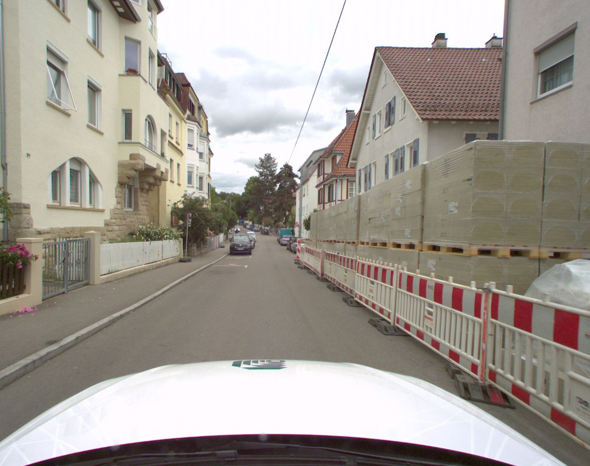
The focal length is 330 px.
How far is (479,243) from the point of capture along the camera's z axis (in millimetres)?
4236

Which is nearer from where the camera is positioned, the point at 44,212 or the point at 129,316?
the point at 129,316

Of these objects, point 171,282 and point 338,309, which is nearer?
point 338,309

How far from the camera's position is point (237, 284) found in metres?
10.2

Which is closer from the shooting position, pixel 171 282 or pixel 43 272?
pixel 43 272

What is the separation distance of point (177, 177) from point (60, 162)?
15645 mm

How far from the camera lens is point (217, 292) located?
29.0ft

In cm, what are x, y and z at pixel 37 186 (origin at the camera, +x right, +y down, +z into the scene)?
(-762, -134, 873)

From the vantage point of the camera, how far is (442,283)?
14.5 ft

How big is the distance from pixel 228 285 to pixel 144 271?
425cm

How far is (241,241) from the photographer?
26.8 metres

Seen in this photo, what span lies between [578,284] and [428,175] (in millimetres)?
2429

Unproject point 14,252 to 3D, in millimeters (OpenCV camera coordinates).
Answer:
(-5257, 361, 5476)

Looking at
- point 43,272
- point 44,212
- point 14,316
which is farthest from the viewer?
point 44,212

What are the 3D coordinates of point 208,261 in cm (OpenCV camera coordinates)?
(-519, 170, 1876)

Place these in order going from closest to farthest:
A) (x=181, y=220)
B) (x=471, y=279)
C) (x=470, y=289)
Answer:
(x=470, y=289) → (x=471, y=279) → (x=181, y=220)

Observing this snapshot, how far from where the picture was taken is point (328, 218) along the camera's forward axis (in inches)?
506

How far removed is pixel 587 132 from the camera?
25.2ft

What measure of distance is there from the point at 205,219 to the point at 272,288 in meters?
13.6

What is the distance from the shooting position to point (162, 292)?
28.0 feet

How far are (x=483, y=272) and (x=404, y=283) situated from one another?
1.33 metres

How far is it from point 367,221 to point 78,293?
7.24 metres

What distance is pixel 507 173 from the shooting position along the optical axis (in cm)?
422
